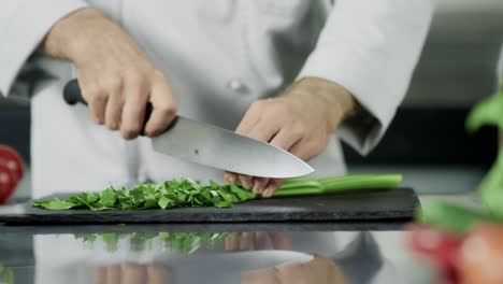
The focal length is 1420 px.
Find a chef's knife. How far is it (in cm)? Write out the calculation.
Location: (216, 146)
Edge pixels: (63, 97), (311, 172)
Apparent span = √((311 − 63)² + (172 − 97)²) = 259 px
True span ≈ 32.0 cm
Distance from the camera = focal length × true span ÷ apparent span = 1420 × 32.0 ÷ 259 = 175.4 cm
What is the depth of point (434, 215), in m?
0.871
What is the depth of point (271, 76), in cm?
203.0
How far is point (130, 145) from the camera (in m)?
2.015
